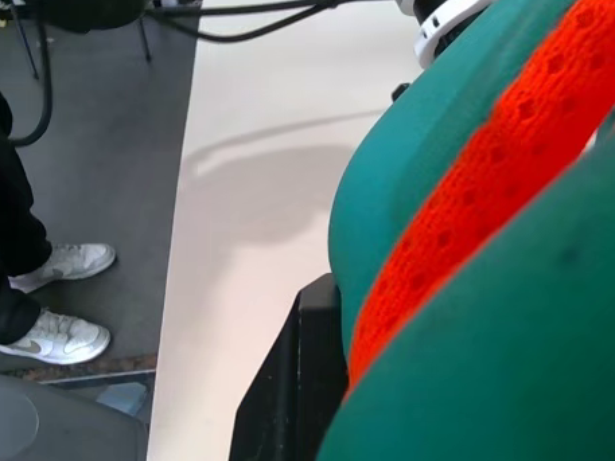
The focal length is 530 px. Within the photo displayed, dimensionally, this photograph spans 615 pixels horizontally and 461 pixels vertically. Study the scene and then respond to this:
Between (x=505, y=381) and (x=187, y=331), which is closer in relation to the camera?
(x=505, y=381)

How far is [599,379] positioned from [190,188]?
1.177 ft

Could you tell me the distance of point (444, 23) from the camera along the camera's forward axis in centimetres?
27.1

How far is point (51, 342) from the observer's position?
1.026m

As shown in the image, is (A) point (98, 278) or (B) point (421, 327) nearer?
(B) point (421, 327)

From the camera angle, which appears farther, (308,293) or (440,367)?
(308,293)

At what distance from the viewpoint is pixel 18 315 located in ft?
3.320

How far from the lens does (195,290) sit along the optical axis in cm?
32.0

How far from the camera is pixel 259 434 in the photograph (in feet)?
0.214

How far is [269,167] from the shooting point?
393 millimetres

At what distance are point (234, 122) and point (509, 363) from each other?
1.337 feet

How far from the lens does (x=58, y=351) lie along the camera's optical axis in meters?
1.026

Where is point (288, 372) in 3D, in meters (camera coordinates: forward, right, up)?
(0.069, -0.002, -0.019)

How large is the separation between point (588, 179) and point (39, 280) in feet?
4.087

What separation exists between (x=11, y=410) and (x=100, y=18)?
0.829 ft

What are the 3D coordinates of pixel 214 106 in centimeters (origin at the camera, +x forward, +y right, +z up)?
(45.0, -7.8, 10.4)

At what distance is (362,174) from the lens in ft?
0.244

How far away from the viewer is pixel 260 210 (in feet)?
1.192

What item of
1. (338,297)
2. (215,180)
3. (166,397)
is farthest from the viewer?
(215,180)

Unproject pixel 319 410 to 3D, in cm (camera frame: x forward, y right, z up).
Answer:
(6.4, 0.1, -2.2)

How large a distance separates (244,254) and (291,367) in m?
0.269

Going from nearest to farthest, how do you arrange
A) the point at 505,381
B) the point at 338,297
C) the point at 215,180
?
1. the point at 505,381
2. the point at 338,297
3. the point at 215,180

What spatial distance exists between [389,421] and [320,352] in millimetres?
19
